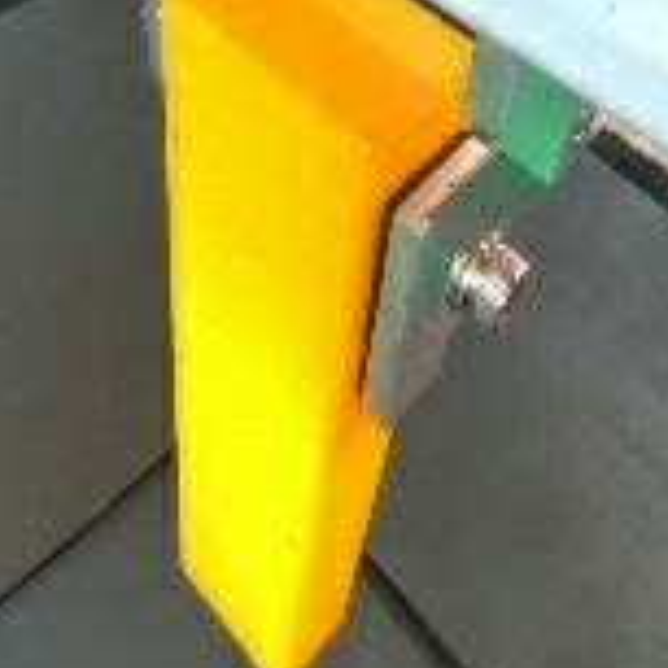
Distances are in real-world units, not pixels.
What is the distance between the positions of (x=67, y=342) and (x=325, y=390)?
0.278 meters

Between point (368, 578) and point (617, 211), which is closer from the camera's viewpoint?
point (617, 211)

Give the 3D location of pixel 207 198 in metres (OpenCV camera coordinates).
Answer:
(-0.026, -0.021, 0.142)

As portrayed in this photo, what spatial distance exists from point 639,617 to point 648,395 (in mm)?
80

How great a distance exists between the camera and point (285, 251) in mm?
133

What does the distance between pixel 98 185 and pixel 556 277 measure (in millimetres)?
251

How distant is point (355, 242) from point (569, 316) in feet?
0.869

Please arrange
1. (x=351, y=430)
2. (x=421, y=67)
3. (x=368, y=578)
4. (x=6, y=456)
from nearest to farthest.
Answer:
1. (x=421, y=67)
2. (x=351, y=430)
3. (x=6, y=456)
4. (x=368, y=578)

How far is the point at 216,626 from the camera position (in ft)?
1.206

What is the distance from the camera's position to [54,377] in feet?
1.212

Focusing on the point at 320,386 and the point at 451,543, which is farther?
the point at 451,543

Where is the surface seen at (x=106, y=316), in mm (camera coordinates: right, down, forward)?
(-132, -8, 388)

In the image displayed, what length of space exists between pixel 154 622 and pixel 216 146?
28.4 centimetres

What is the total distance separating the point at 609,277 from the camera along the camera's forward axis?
1.175ft

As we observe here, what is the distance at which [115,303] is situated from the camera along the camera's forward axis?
0.391 meters

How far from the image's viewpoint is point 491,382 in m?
0.375

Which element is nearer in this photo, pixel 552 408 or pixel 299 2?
pixel 299 2

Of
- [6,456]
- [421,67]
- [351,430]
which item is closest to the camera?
[421,67]

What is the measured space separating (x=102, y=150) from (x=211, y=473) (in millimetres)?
248

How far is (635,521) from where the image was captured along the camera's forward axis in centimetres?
33.9

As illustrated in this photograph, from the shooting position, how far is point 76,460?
378mm

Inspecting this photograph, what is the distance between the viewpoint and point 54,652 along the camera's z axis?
34.7 centimetres

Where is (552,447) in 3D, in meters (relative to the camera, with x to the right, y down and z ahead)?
(0.110, 0.044, 0.358)
